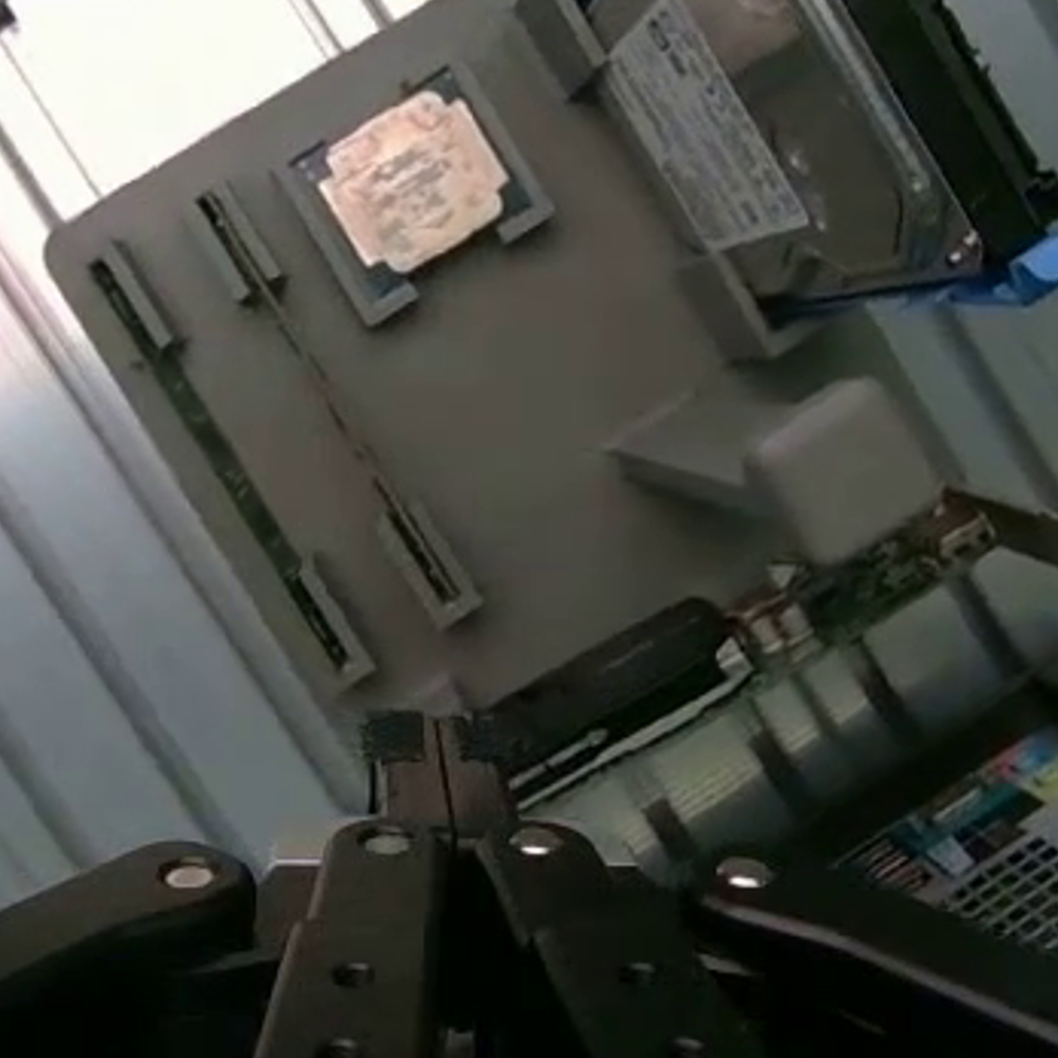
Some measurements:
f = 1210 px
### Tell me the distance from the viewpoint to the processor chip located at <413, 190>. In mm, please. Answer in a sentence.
The distance from the camera to the processor chip located at <413, 190> is 348 mm.

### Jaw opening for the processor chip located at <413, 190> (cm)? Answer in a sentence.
The processor chip located at <413, 190> is approximately 5.0 cm in width.

